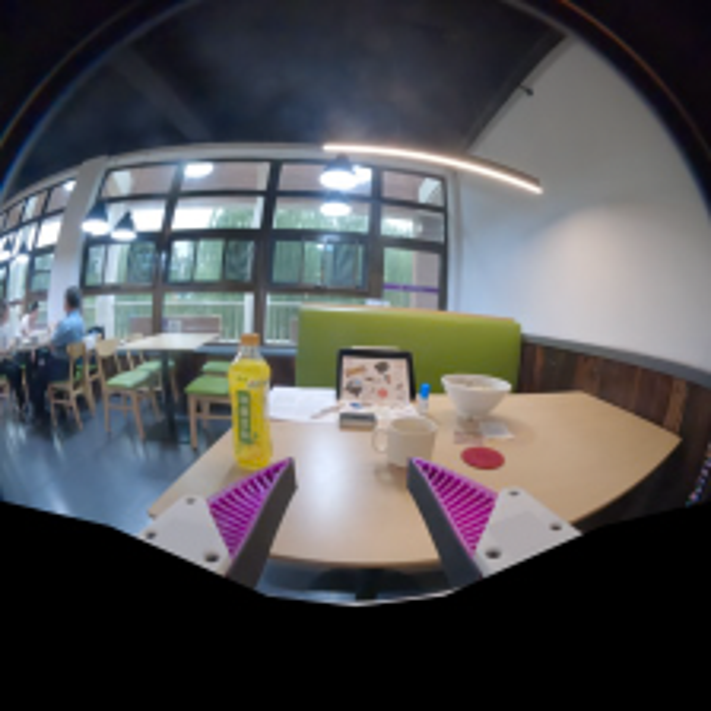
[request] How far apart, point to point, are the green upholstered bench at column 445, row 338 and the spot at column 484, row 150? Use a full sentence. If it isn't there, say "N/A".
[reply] The real-world distance between the green upholstered bench at column 445, row 338 and the spot at column 484, row 150 is approximately 2.32 m.
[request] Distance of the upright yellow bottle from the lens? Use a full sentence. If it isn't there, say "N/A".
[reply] The distance from the camera to the upright yellow bottle comes out to 0.40 m.
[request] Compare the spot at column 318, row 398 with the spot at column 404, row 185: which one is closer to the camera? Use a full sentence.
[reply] Of the spot at column 404, row 185 and the spot at column 318, row 398, the one nearer the lens is the spot at column 318, row 398.
